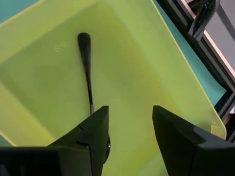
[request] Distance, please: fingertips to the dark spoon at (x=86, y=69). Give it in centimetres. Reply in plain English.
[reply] I'd put it at 12.0 cm.
